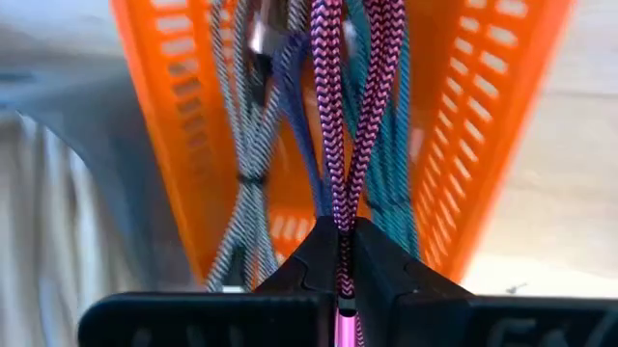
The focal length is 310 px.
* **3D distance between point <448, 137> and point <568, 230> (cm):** 9.7
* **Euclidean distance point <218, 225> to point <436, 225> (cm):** 9.1
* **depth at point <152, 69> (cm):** 9.6
